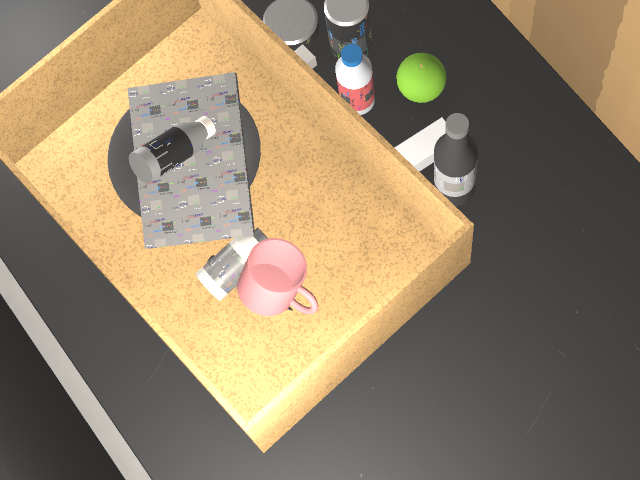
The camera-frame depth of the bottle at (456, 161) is 1.68 m.
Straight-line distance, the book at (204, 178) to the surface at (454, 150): 0.36 m.
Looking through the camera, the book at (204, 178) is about 1.77 m away.
